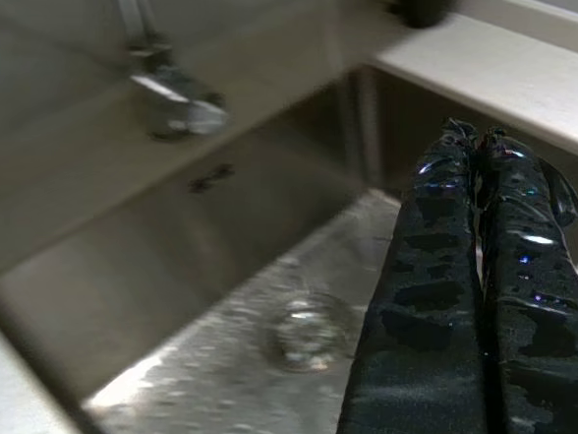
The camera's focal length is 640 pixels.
In camera coordinates, point <276, 352> has a depth of 28.3 inches.
Relative to point <248, 431>, point <370, 270> is further back by 5.5 inches.
The camera is separated from point <409, 42> by 31.9 inches.
